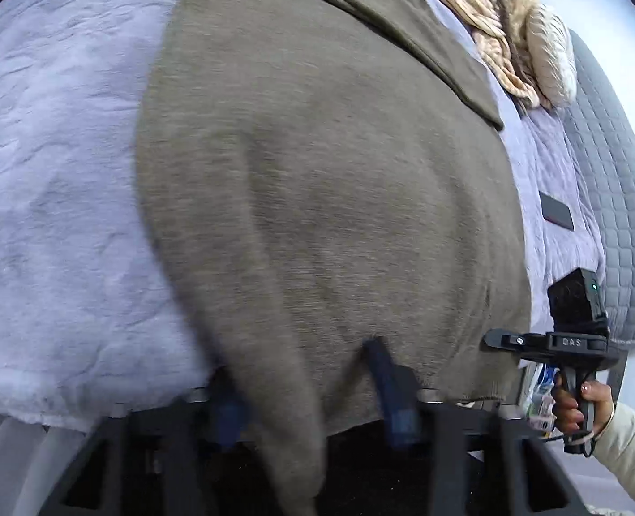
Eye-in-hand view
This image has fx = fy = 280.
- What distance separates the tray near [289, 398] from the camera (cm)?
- No tray visible.
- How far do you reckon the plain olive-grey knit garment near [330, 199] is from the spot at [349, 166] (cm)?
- Around 1.9 centimetres.
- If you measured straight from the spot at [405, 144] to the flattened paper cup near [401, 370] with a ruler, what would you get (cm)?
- Not in the image.
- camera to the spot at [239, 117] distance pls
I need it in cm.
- Around 8.6 centimetres.
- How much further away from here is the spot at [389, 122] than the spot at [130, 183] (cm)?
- Around 5.9 centimetres.
